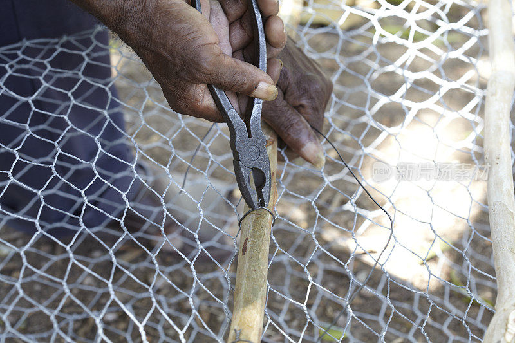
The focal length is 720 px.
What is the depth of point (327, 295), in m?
0.938
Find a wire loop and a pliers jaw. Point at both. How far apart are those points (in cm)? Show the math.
Wire loop: pixel (255, 210), depth ~ 66.1 cm
Pliers jaw: pixel (257, 174), depth ~ 66.9 cm
Gap in the image plane ~ 3.3 cm
Depth gap = 66.9 - 66.1 = 0.8 cm
Straight-line distance = sqrt(gap in the image plane**2 + depth gap**2) = sqrt(3.3**2 + 0.8**2) = 3.4 cm
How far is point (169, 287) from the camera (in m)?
0.979
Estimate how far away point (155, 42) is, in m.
0.635
